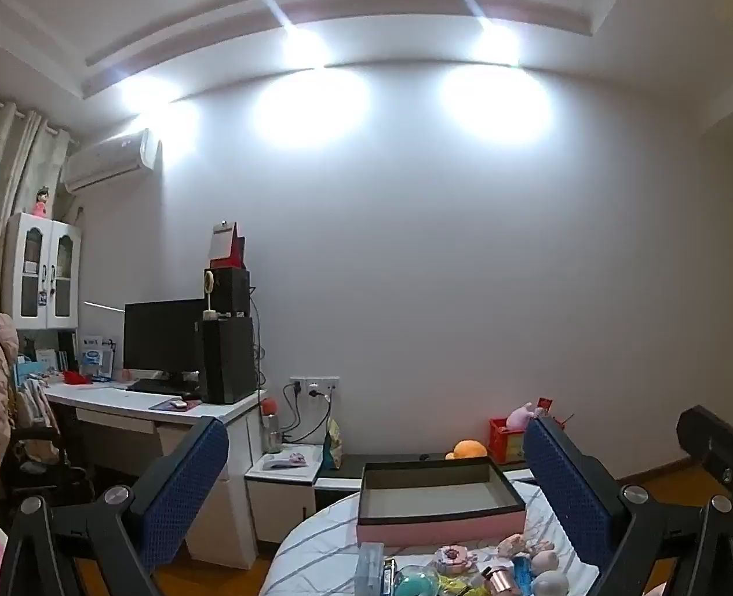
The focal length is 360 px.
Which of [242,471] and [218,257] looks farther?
[218,257]

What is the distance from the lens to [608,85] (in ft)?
5.550

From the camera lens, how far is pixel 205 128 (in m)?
1.861

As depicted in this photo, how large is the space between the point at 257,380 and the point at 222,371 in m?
0.300

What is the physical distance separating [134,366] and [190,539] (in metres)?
0.941

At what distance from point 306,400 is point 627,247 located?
1.948 m

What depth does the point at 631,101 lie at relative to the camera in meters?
1.671

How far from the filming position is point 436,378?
165.1cm

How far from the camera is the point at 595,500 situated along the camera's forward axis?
6.9 cm

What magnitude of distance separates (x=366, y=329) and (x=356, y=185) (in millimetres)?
722

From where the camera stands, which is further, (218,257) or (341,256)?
(341,256)

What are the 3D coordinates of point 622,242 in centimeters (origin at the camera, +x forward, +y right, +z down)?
(162.8, 144.1, -33.3)

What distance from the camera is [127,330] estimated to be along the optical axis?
1.621 metres

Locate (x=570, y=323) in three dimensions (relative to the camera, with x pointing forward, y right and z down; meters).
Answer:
(1.623, 1.049, 0.120)

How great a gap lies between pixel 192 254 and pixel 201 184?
417 mm

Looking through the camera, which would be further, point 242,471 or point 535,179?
point 535,179

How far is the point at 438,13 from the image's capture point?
53.98 inches

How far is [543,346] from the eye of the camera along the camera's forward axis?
162.5 centimetres

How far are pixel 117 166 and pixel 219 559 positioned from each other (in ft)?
7.392

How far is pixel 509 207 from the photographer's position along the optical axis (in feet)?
5.539

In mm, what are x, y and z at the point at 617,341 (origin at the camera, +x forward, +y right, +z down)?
(1592, 1375, 220)
